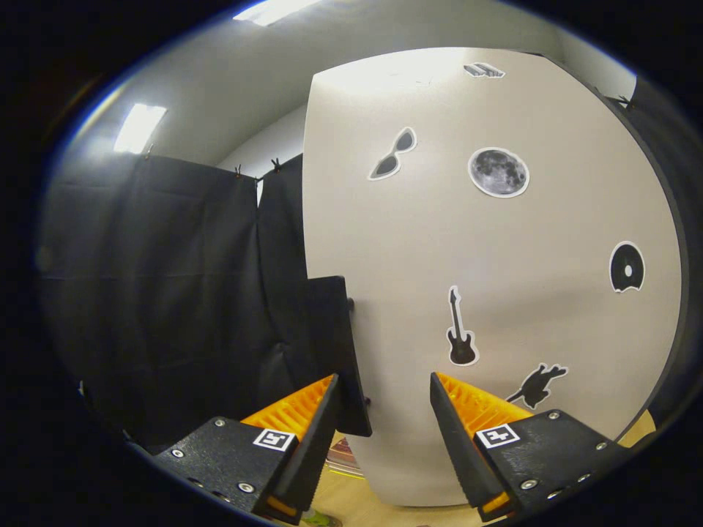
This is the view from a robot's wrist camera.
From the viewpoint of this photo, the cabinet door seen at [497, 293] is 4 in away.
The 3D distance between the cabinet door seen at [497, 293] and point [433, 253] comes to 2 in.
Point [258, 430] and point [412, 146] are 8 in apart.
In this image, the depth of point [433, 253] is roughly 5 in.
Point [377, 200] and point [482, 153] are 3 in apart.
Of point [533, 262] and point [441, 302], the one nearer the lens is point [533, 262].
